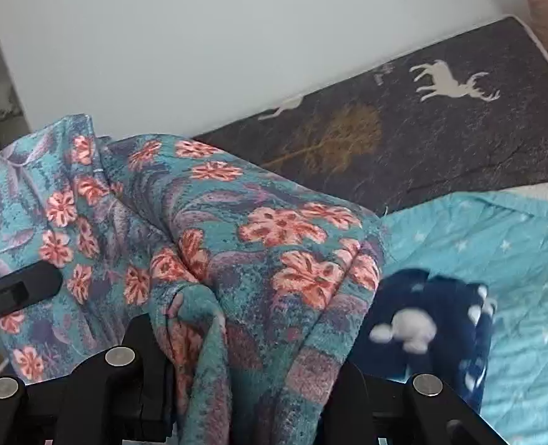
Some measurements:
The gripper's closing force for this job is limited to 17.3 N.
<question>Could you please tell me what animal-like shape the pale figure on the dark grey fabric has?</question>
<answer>A deer with antlers</answer>
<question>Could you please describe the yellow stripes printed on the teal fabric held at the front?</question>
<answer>The teal fabric at the front actually has a print of coral-pink flowers rather than yellow stripes.</answer>
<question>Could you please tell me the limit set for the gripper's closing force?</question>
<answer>17.3 N</answer>
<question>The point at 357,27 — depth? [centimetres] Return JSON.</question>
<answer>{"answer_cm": 114.1}</answer>
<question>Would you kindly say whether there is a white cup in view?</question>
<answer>No, there is no white cup in view.</answer>
